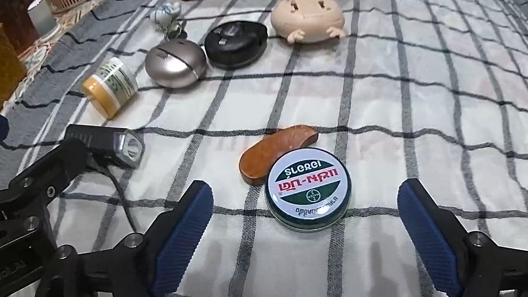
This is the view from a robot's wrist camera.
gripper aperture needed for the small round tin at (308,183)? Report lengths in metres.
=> 0.047 metres
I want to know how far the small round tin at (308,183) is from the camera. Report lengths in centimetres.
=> 14.8 centimetres
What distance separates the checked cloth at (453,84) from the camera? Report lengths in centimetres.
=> 22.7 centimetres
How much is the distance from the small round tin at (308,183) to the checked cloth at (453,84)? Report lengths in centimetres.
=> 16.8 centimetres
